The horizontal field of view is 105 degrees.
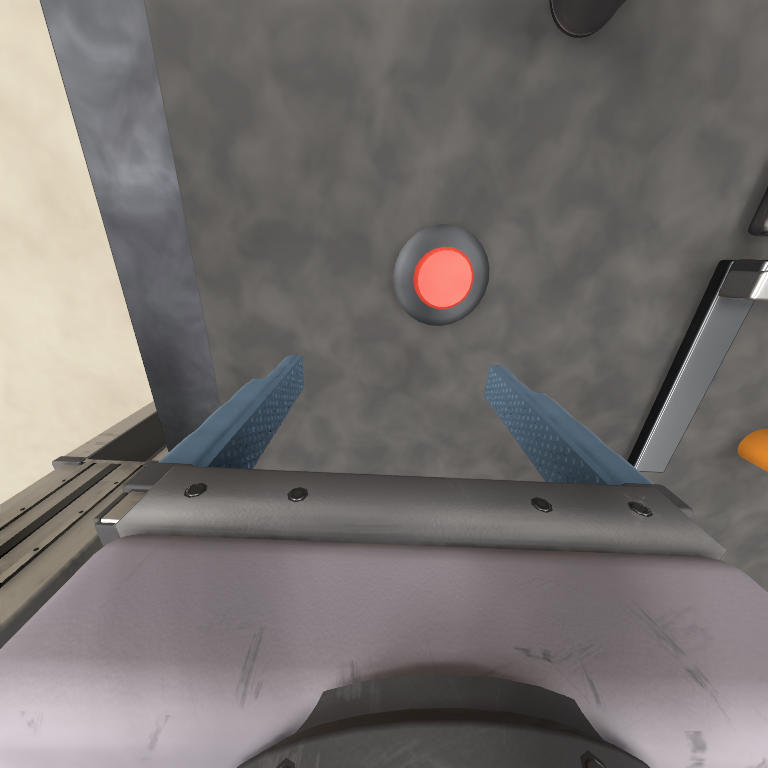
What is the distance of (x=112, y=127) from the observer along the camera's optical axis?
0.247m

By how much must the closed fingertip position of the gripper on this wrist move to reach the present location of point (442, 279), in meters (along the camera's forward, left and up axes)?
(0.056, -0.044, 0.088)

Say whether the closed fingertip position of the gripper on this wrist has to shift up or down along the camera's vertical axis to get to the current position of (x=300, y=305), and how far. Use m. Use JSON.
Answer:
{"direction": "up", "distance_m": 0.074}

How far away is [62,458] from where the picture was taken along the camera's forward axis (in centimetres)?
52.8

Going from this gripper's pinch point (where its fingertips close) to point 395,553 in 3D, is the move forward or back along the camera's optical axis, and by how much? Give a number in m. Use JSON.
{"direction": "back", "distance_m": 0.151}

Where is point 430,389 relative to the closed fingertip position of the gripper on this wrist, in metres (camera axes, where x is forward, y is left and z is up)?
(0.126, -0.045, -0.012)

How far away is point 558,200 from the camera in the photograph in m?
0.261

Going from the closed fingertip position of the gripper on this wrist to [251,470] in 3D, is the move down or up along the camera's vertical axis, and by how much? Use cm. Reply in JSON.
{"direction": "down", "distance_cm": 2.8}

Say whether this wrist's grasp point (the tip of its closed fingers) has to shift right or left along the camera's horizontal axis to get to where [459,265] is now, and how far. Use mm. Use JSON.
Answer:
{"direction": "right", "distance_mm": 58}

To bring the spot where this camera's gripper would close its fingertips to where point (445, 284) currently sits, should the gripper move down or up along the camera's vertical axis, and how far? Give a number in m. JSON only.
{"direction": "up", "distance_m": 0.084}

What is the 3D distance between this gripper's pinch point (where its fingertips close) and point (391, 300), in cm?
11.8

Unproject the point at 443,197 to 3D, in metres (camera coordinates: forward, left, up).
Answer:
(0.261, -0.053, 0.165)

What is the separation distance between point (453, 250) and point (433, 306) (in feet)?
0.163

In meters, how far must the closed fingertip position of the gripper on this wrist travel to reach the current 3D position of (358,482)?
0.137

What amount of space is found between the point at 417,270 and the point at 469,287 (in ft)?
0.163

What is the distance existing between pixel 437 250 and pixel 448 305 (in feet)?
0.159

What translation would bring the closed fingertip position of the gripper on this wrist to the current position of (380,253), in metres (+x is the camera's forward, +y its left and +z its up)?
(0.071, 0.011, 0.118)

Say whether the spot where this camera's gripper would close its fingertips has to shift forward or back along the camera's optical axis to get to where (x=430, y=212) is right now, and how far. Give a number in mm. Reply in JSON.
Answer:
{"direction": "forward", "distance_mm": 58}

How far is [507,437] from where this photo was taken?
359mm

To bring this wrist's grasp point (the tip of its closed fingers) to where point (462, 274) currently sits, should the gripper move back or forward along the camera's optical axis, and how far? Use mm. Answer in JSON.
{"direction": "forward", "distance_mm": 55}
